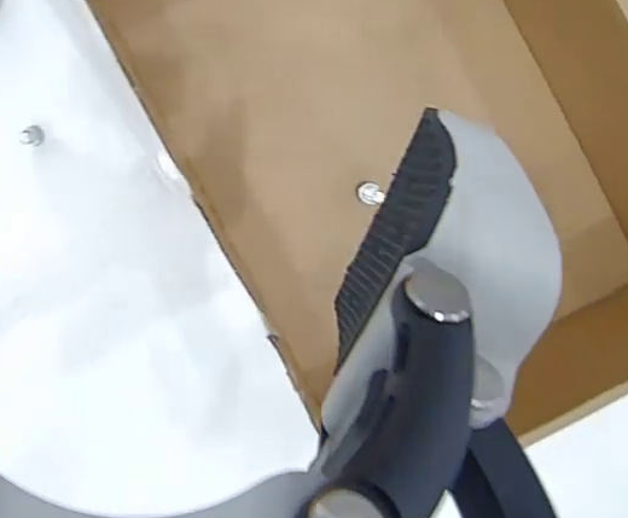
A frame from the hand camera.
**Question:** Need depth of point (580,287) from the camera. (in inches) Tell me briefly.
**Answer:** Relative to the camera, point (580,287) sits at a depth of 15.5 inches.

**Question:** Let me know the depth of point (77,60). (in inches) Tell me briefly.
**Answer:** From the lens, point (77,60) is about 12.0 inches away.

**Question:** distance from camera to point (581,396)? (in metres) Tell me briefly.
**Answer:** The camera sees point (581,396) at a depth of 0.337 metres.

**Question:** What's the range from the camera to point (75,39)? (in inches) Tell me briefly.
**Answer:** Point (75,39) sits 11.9 inches from the camera.

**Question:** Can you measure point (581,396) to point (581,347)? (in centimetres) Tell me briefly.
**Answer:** The distance from point (581,396) to point (581,347) is 3.8 centimetres.

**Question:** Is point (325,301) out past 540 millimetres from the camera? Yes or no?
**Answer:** No

